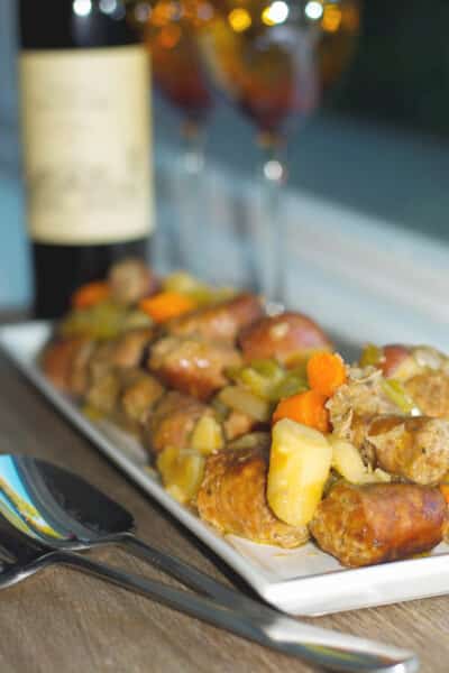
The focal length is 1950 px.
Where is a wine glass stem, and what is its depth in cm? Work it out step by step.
Position in the image: (271, 227)
Endpoints: (269, 143), (274, 302)
Apparent size = √((274 − 269)² + (302 − 143)²) = 159 px
Physical size ≈ 9.4 cm
Distance = focal length × physical size / apparent size = 1950 × 9.4 / 159 = 115.3 cm
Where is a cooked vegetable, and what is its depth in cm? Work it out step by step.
Position in the image: (298, 471)
Endpoints: (293, 525), (300, 424)
Apparent size = √((300 − 293)² + (525 − 424)²) = 101 px
Physical size ≈ 3.7 cm
Distance = focal length × physical size / apparent size = 1950 × 3.7 / 101 = 71.4 cm
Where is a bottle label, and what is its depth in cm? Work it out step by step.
Position in the image: (88, 144)
Endpoints: (83, 49), (90, 242)
Apparent size = √((90 − 83)² + (242 − 49)²) = 193 px
Physical size ≈ 10.9 cm
Distance = focal length × physical size / apparent size = 1950 × 10.9 / 193 = 110.1 cm
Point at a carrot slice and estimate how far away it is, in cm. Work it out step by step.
Position in the image: (304, 409)
Endpoints: (277, 406), (328, 413)
Apparent size = √((328 − 277)² + (413 − 406)²) = 51 px
Physical size ≈ 2.0 cm
Distance = focal length × physical size / apparent size = 1950 × 2.0 / 51 = 76.5 cm
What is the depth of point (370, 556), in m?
0.70
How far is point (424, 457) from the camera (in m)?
0.72
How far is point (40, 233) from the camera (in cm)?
112.0
